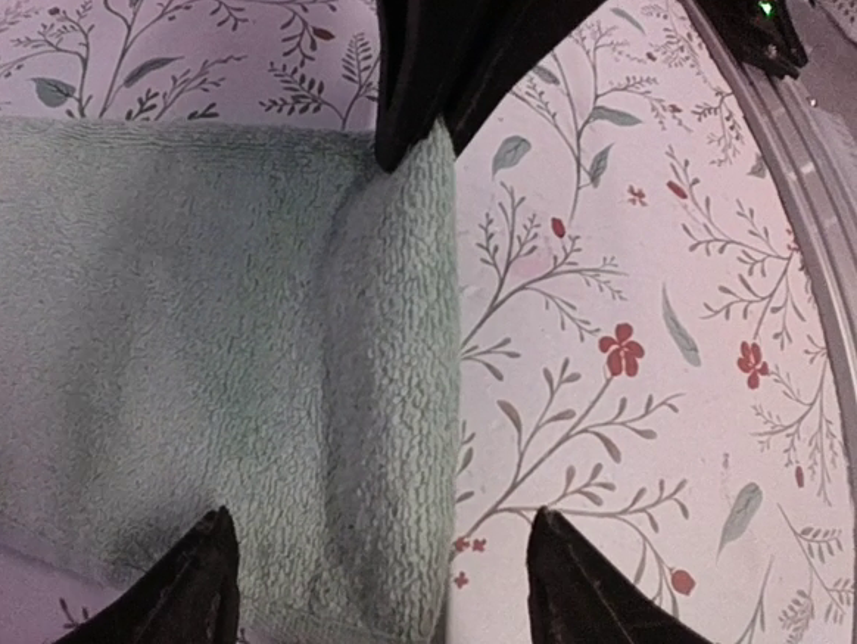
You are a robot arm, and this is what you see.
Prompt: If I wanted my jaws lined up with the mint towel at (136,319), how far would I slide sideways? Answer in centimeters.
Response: I'd say 6.7 centimeters to the left.

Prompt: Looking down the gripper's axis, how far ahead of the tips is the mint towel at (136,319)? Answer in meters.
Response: 0.045 meters or so.

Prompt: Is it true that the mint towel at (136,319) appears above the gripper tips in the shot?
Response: Yes.

